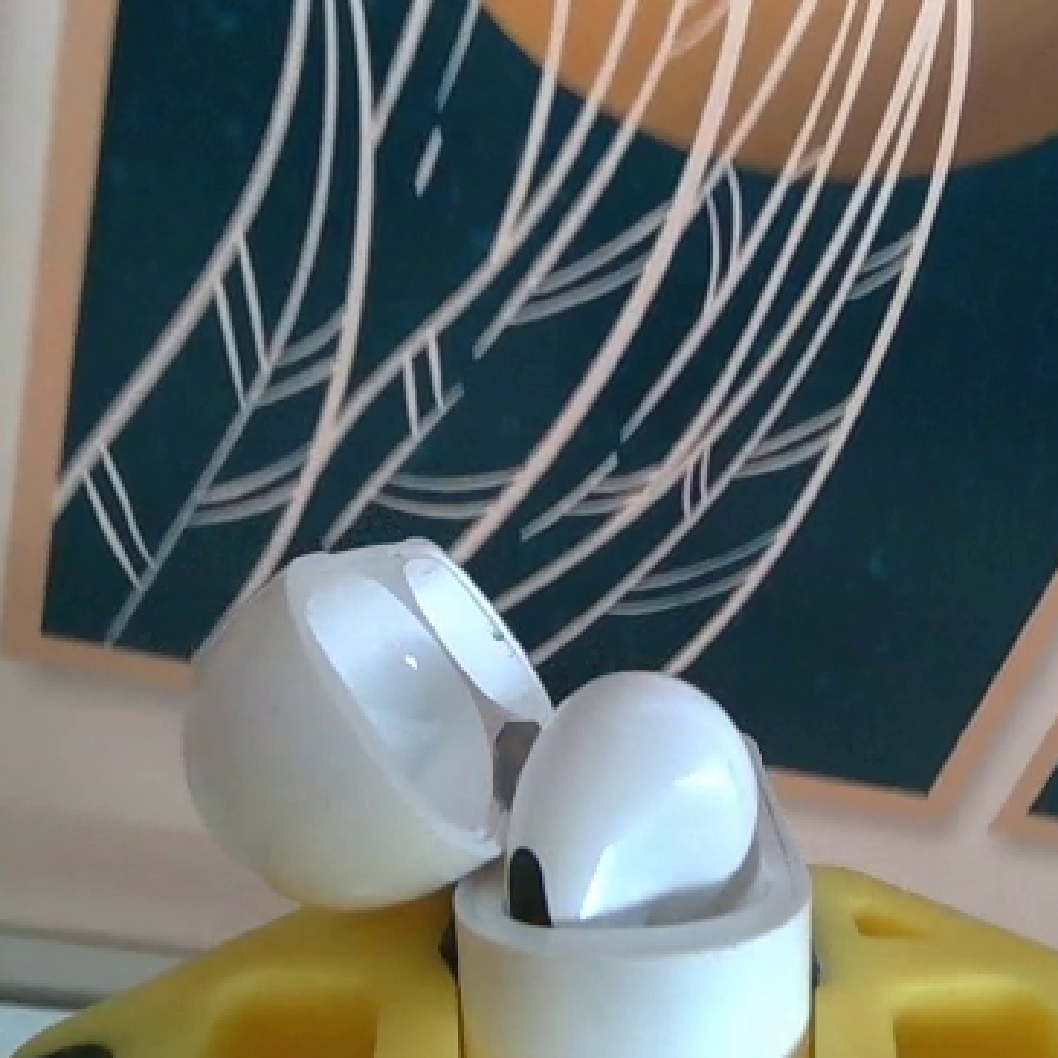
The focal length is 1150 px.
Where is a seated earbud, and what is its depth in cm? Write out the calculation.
Position in the image: (636, 810)
Opposite edges: (631, 673), (631, 923)
Apparent span = 923 - 673 = 250 px
True span ≈ 1.5 cm
Distance = focal length × true span / apparent span = 1150 × 1.5 / 250 = 6.9 cm
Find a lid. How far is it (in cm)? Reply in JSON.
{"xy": [372, 708], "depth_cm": 6.9}
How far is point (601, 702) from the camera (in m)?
0.07
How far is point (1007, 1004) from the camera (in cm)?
6.9
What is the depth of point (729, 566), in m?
0.36
